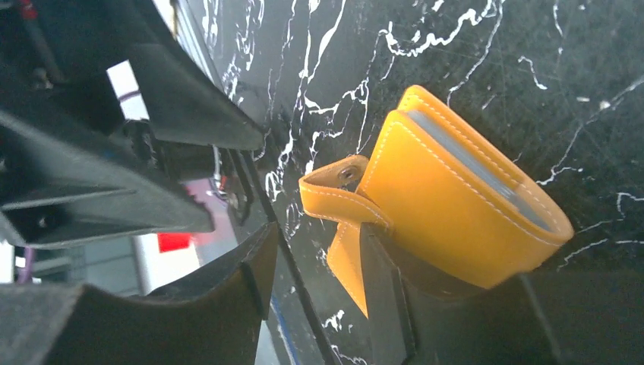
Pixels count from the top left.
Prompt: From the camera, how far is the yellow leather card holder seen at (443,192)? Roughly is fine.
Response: 12 centimetres

